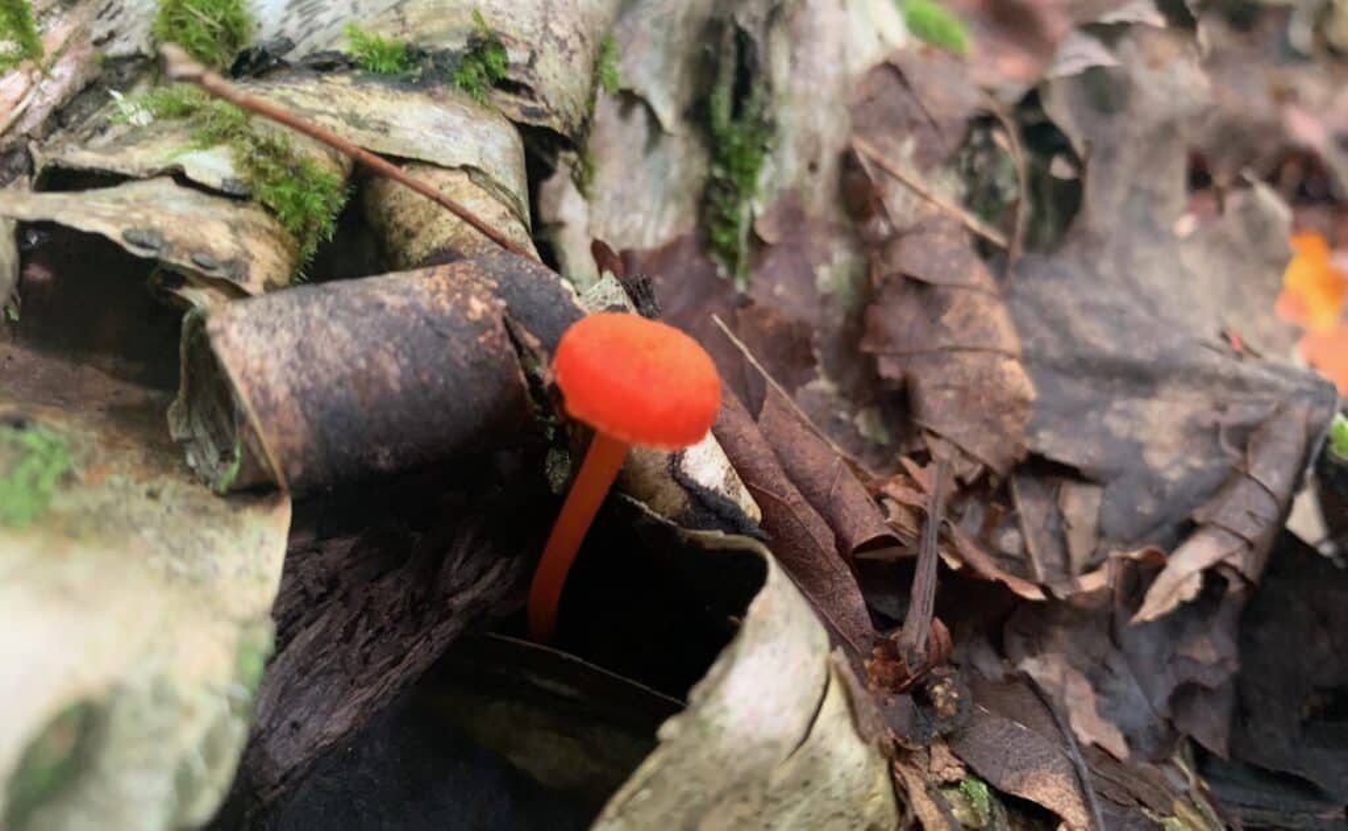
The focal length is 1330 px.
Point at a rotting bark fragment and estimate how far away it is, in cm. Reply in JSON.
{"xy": [348, 381], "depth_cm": 13.7}
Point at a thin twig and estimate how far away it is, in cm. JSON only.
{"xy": [324, 134], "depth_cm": 14.6}
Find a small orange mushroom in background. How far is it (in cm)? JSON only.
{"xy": [620, 414], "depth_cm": 13.4}
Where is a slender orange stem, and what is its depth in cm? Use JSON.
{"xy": [571, 531], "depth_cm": 15.2}
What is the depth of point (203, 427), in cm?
13.9
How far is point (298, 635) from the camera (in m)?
0.147
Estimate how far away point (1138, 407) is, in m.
0.234
